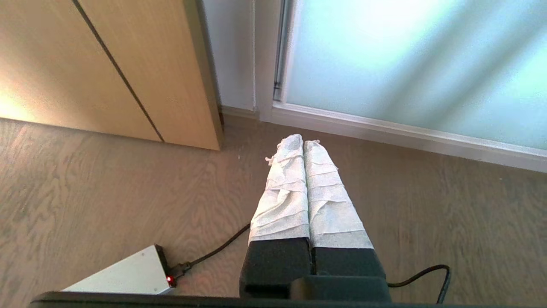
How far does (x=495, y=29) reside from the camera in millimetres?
465

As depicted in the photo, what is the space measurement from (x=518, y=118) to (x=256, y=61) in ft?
2.052

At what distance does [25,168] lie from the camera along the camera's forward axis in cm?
69.1

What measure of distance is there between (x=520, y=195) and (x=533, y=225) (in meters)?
0.083

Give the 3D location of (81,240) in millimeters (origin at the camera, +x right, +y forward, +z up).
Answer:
(-453, 636, -193)

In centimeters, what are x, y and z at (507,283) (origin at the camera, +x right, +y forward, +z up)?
(56.7, 67.1, -30.9)

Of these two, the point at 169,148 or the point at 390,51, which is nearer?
the point at 390,51

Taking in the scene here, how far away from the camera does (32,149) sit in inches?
28.12

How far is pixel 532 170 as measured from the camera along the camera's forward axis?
0.804m

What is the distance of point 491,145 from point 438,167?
0.465 ft

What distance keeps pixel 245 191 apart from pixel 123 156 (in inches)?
13.25

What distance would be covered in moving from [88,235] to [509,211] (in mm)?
1085

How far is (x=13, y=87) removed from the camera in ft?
1.911

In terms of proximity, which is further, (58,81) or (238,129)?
(238,129)

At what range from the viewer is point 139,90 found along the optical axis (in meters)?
0.529

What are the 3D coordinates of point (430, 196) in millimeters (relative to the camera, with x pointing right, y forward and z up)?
(420, 751, -108)

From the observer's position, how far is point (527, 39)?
47.3 centimetres

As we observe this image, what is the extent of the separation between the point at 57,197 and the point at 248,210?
0.473m

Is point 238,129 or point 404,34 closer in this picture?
point 404,34

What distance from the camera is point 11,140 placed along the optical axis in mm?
717

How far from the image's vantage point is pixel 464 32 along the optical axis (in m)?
0.481
